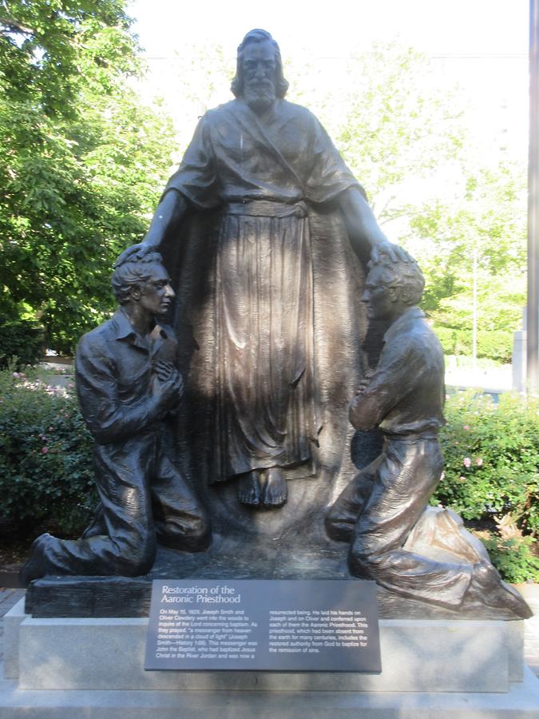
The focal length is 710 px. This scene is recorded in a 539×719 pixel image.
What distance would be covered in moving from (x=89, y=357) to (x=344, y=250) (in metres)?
1.66

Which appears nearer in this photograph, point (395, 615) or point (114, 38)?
point (395, 615)

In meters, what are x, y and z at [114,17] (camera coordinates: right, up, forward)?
(-3.02, 6.65, 13.75)

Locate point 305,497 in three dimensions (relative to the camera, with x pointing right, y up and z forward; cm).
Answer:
(21, -81, 413)

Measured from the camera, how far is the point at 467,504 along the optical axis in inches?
274

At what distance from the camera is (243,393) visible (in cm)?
404

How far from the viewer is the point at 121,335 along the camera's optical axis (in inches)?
145

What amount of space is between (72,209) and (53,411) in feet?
20.3

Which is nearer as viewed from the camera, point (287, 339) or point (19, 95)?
point (287, 339)

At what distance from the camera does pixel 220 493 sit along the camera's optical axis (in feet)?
13.6

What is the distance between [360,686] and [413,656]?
281mm

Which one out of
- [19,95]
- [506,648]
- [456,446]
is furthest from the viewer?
[19,95]

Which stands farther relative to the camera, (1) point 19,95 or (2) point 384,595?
(1) point 19,95

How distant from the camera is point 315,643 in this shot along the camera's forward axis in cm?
322

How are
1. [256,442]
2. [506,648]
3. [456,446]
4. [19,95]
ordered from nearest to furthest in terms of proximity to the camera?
[506,648] < [256,442] < [456,446] < [19,95]

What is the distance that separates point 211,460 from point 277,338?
82cm

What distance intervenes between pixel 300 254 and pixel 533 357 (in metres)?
8.26

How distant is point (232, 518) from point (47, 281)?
10455 mm

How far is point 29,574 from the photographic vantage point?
3627 mm

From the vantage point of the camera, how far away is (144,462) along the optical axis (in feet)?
12.0

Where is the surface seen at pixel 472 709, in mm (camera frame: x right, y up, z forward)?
(906, -1560, 3150)

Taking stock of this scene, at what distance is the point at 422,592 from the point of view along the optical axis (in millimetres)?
3354

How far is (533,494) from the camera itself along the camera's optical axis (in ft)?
23.7
